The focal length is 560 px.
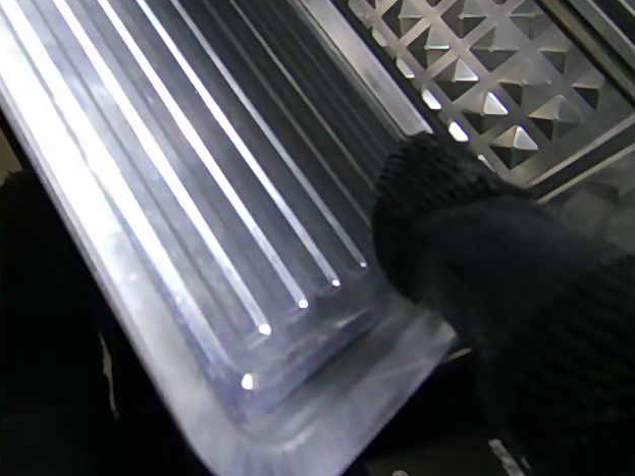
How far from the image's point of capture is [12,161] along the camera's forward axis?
0.618 ft

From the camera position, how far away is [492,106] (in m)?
0.267

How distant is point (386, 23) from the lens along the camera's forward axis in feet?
0.925

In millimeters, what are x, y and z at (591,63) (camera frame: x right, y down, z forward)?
(110, -72, 241)

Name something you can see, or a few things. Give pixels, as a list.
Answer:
- tray (171, 163)

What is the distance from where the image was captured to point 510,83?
26.0 cm

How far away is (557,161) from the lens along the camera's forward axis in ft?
0.854

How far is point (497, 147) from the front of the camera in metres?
0.272

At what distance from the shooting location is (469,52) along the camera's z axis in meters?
0.265

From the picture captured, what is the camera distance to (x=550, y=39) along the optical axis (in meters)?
0.246

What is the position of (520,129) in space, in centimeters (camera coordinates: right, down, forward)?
(9.0, -4.9, 26.4)
